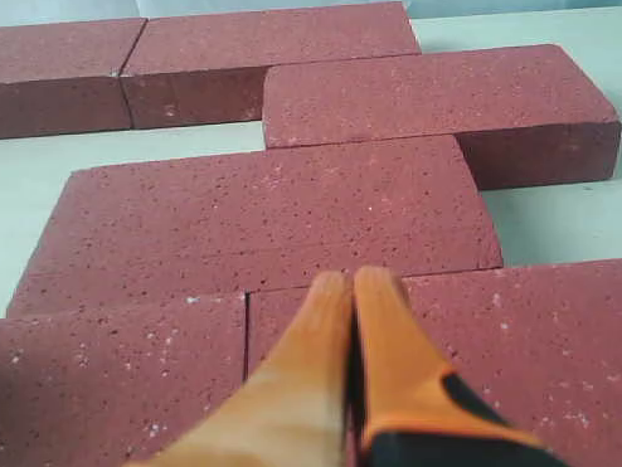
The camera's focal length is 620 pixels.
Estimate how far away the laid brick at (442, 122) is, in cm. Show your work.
Actual size ≈ 23.1 cm
Edges: (264, 136), (613, 109)
Size in the image = √((613 - 264)² + (136 - 109)²) = 350 px
Distance from the camera = focal length × actual size / size in the image = 620 × 23.1 / 350 = 40.9 cm
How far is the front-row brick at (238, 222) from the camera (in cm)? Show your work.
Actual size ≈ 23.6 cm
Edges: (39, 243), (481, 198)
Size in the image = √((481 - 39)² + (243 - 198)²) = 444 px
Distance from the camera = focal length × actual size / size in the image = 620 × 23.6 / 444 = 33.0 cm
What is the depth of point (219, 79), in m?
0.494
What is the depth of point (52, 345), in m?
0.271
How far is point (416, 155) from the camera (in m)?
0.378
